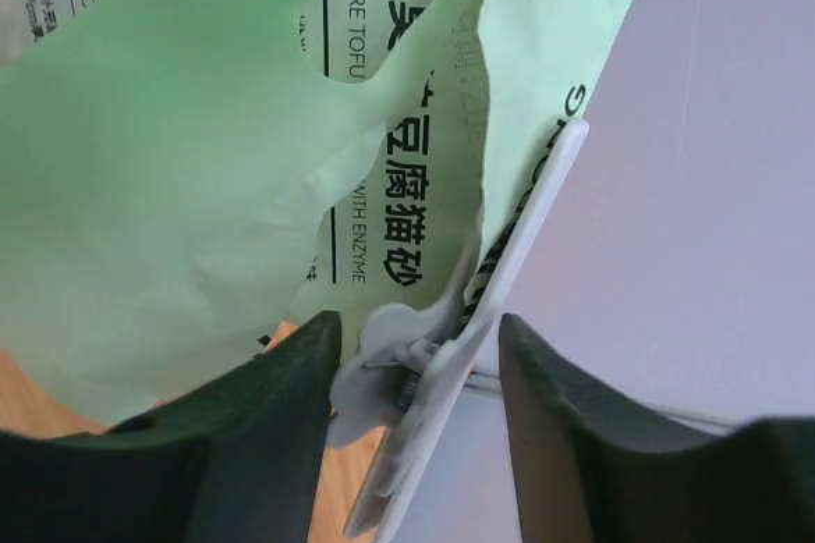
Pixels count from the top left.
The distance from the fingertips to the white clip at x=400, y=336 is 2 cm.
